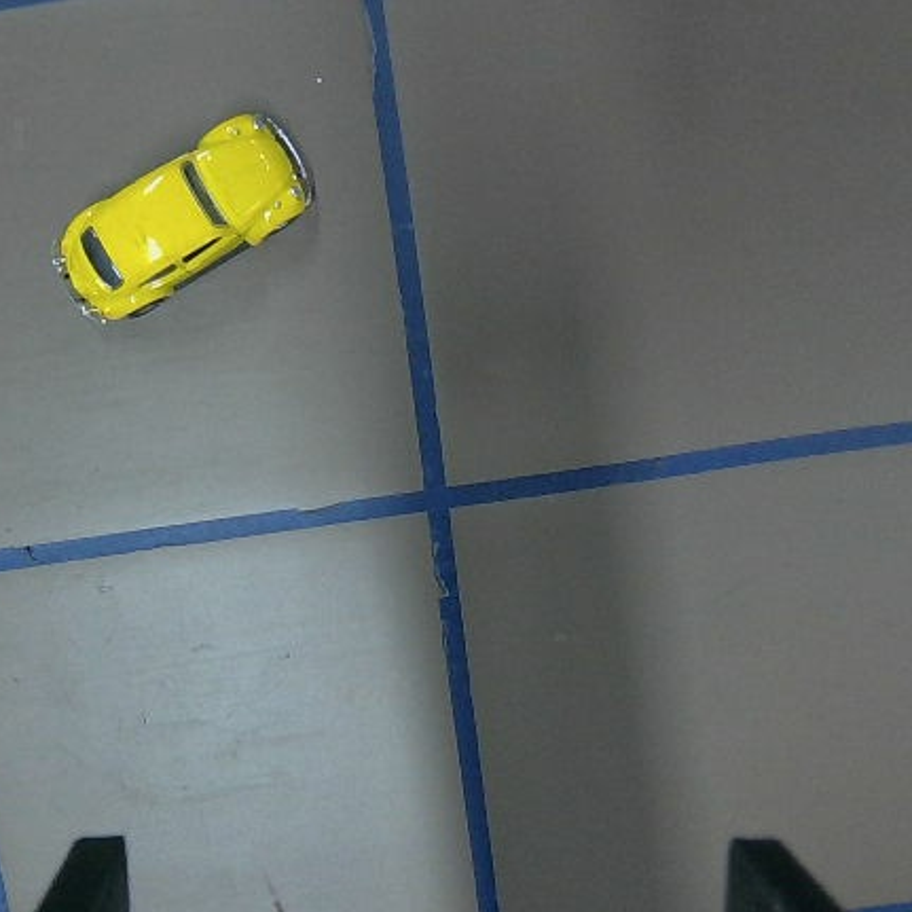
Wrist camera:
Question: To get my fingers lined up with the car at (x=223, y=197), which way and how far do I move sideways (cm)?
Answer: 6.4 to the left

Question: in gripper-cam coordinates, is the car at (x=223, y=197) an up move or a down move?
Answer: up

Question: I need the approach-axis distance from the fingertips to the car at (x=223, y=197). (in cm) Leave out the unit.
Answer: 25.7

